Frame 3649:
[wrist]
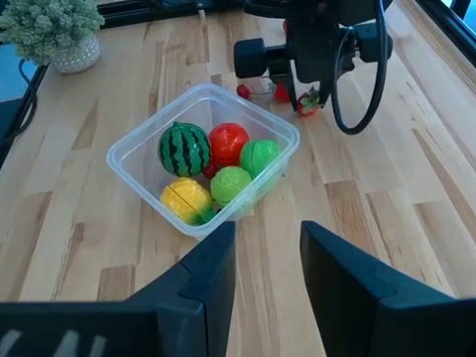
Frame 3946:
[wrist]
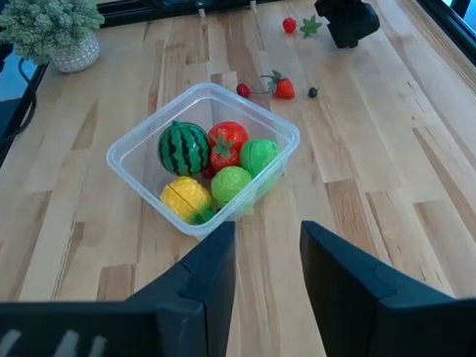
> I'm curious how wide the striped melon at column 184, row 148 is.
Roughly 5.8 cm
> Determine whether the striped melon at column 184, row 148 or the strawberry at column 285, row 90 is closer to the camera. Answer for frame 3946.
The striped melon
